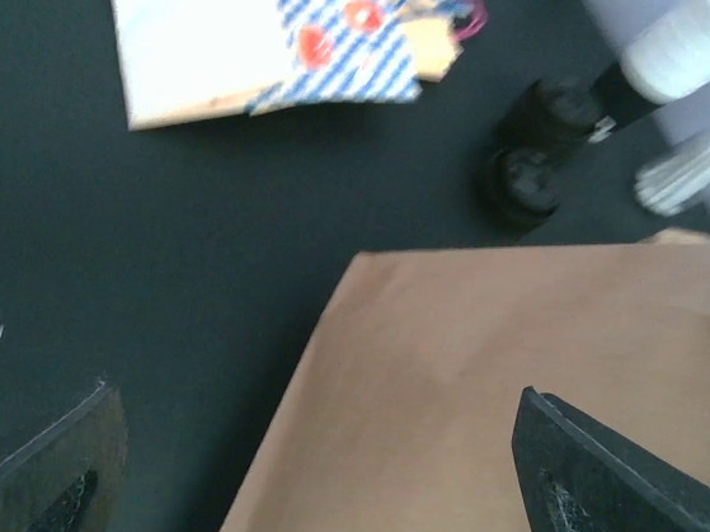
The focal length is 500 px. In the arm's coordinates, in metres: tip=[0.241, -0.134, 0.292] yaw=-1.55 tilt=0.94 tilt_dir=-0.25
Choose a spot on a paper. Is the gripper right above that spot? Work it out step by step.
Paper: at (198, 22)
Where the gripper would land: (178, 460)
Error right in the picture ~ -0.034 m (as if seen from straight overhead; perspective puts the point's pixel right of the landing spot)
Error up in the picture ~ 0.361 m
Picture right, in the arm's axes = (cos(yaw), sin(yaw)) = (cos(-1.55), sin(-1.55)) = (0.021, -1.000)
Picture up, in the arm's axes = (-sin(yaw), cos(yaw)) = (1.000, 0.021)
Move = error right * picture right + error up * picture up = -0.034 * (0.021, -1.000) + 0.361 * (1.000, 0.021) = (0.360, 0.042) m
Goal = tip + move = (0.241, -0.134) + (0.360, 0.042) = (0.601, -0.092) m
Length of the move = sqrt(0.360**2 + 0.042**2) = 0.362 m
Lined up (within 0.02 m)? 0.362 >= 0.02, so no
